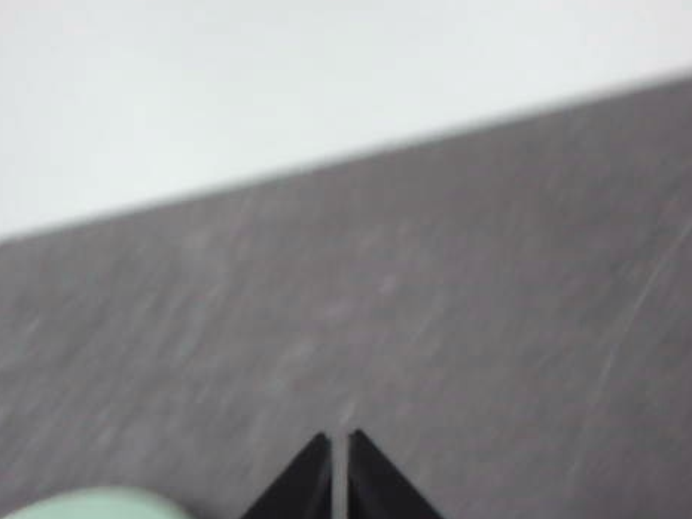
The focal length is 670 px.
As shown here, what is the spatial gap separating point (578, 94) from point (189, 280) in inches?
16.45

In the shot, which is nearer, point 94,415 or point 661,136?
point 94,415

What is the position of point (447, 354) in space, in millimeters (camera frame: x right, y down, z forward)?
(63, 60, 418)

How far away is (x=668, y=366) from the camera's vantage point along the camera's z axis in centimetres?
36.2

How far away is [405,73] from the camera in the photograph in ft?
2.204

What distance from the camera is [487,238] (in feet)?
1.701

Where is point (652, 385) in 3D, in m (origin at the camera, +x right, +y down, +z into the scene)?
(0.161, 0.067, 0.354)

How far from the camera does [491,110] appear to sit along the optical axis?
0.688 meters

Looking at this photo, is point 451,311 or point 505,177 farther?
point 505,177

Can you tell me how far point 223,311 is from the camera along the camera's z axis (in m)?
0.534

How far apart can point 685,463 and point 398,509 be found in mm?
273

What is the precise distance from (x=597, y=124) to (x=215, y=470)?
1.528 feet

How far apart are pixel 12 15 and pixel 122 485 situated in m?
0.487

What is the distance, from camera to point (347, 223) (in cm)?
60.4

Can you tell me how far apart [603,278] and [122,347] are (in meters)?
0.362

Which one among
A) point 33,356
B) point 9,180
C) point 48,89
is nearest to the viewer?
point 33,356

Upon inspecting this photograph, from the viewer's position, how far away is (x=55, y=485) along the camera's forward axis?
1.356 feet

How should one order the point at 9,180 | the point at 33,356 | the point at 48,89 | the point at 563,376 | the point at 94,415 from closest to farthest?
the point at 563,376 → the point at 94,415 → the point at 33,356 → the point at 48,89 → the point at 9,180

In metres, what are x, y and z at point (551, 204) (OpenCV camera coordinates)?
(0.162, -0.043, 0.536)

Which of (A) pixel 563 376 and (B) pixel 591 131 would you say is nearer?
(A) pixel 563 376

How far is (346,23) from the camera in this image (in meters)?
0.648

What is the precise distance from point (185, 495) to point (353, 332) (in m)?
0.156

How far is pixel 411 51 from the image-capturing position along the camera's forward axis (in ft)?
2.164
